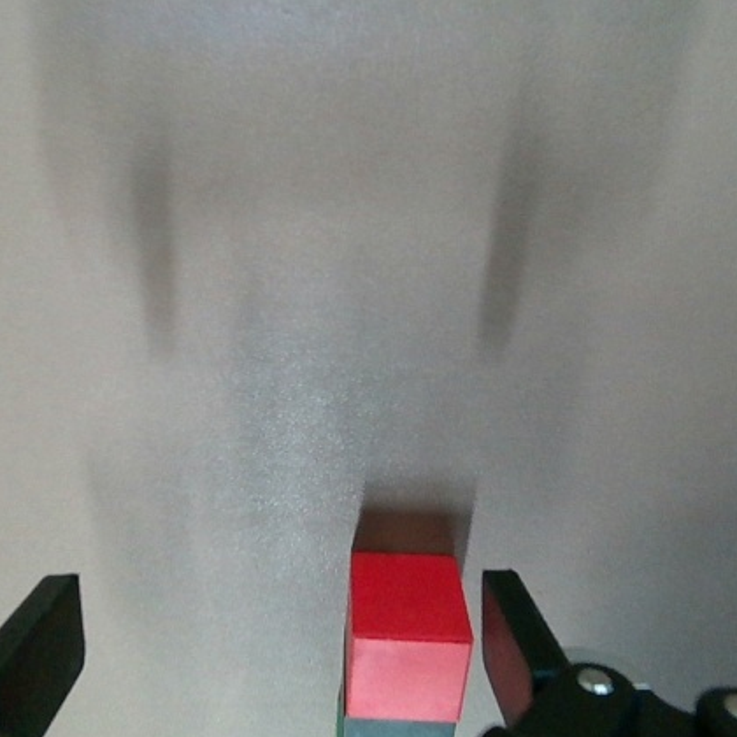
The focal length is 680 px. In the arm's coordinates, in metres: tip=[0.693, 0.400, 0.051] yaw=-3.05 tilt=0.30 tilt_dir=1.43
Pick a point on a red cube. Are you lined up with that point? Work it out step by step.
Red cube: pixel (407, 636)
Going straight down, the gripper lands at: (302, 458)
Offset right in the picture ≈ 0.033 m
Offset up in the picture ≈ -0.037 m
Picture right, in the arm's axes = (cos(yaw), sin(yaw)) = (cos(-3.05), sin(-3.05)) = (-0.996, -0.091)
Picture up, in the arm's axes = (-sin(yaw), cos(yaw)) = (0.091, -0.996)
Move = offset right * picture right + offset up * picture up = 0.033 * (-0.996, -0.091) + (-0.037) * (0.091, -0.996) = (-0.036, 0.034) m
New position = tip + move = (0.693, 0.400) + (-0.036, 0.034) = (0.657, 0.434) m
Distance to move = sqrt((-0.036)^2 + 0.034^2) = 0.050 m
Lined up (within 0.02 m)? 0.050 >= 0.02, so no
